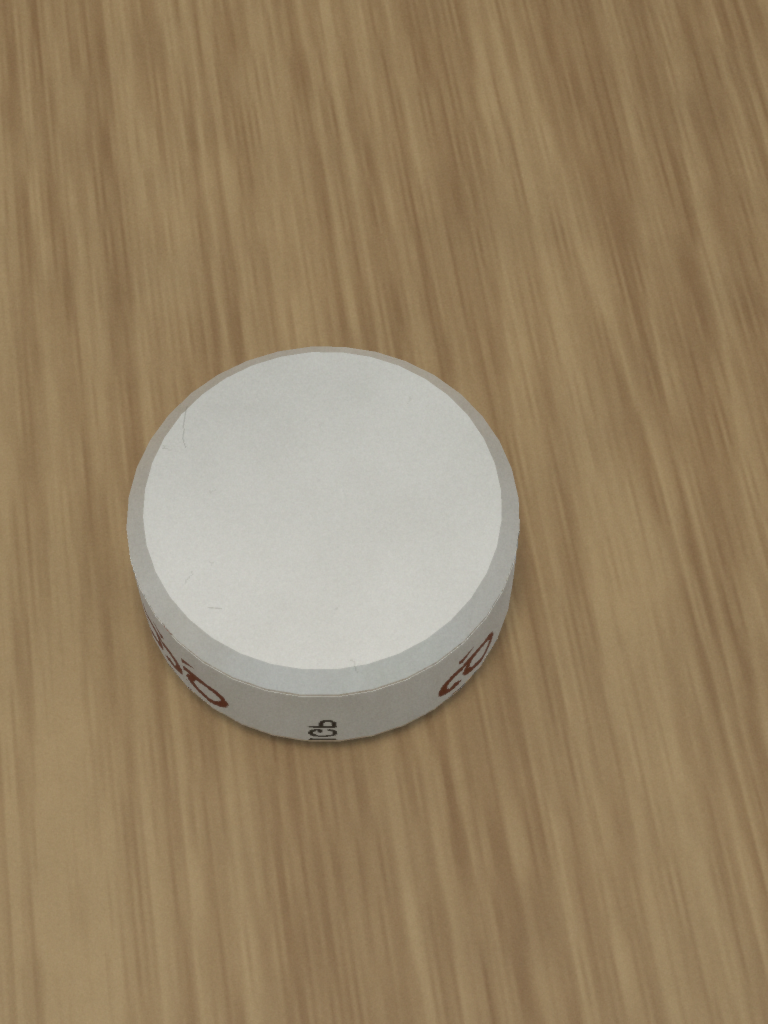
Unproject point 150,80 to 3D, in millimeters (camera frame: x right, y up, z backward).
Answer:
(-62, 115, -512)

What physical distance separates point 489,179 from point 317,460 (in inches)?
4.56

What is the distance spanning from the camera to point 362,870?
413 mm

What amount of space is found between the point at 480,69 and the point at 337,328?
9.0 cm

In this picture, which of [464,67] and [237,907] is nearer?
[237,907]

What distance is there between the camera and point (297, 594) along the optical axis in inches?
15.90

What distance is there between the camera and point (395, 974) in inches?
15.84

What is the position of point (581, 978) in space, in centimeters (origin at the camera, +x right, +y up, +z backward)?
(4.1, -9.7, -40.2)

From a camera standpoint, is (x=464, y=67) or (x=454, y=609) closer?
(x=454, y=609)

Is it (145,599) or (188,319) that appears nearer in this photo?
(145,599)

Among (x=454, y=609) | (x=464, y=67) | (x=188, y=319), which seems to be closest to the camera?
(x=454, y=609)

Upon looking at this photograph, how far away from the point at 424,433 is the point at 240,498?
0.04 metres

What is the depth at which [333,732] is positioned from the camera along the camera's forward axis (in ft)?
1.37

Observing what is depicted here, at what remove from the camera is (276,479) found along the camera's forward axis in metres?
0.42

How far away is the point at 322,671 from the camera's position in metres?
0.40

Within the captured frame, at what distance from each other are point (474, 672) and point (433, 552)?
0.115 ft

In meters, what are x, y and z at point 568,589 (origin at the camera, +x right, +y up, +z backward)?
(0.042, -0.018, -0.443)

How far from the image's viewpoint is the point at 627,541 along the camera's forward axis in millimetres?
449

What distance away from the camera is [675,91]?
51.0 centimetres

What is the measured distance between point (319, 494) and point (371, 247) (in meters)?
0.10

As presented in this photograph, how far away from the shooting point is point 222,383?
428mm

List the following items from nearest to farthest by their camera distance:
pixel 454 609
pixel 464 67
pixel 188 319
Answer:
1. pixel 454 609
2. pixel 188 319
3. pixel 464 67
